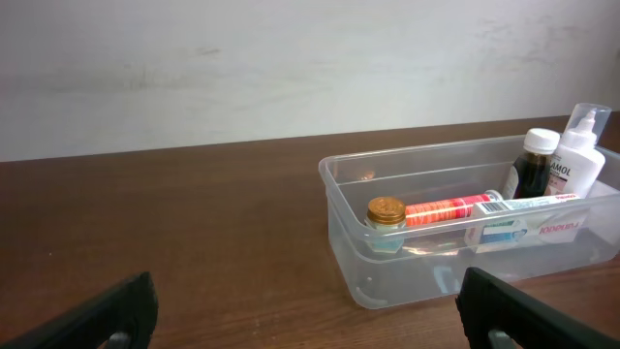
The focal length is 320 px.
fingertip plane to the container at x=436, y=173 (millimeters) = 260
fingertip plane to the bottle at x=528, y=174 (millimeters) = 251
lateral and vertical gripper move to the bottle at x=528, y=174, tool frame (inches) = 10 to the right, then 3 down
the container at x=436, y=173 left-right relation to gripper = right
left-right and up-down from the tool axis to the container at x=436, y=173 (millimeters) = 146 to the right, then 87 down
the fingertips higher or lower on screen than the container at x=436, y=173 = lower
